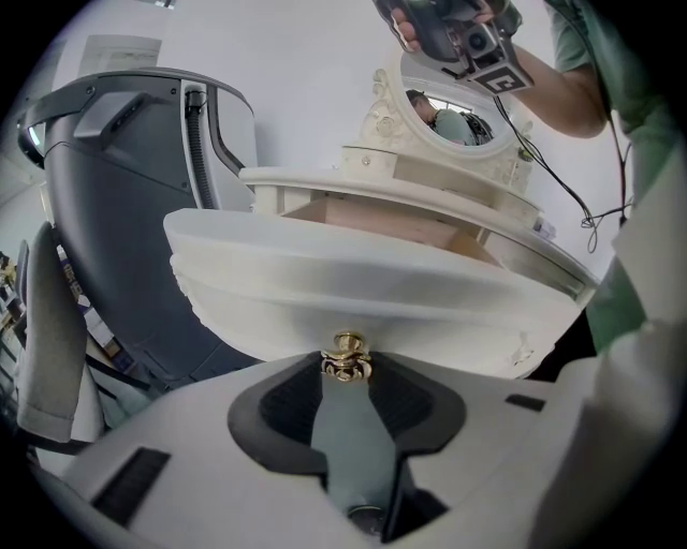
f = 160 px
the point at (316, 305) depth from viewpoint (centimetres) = 8.7
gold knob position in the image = (346, 357)
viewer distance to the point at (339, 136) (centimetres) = 51.0
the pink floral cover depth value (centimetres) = No pink floral cover in this image
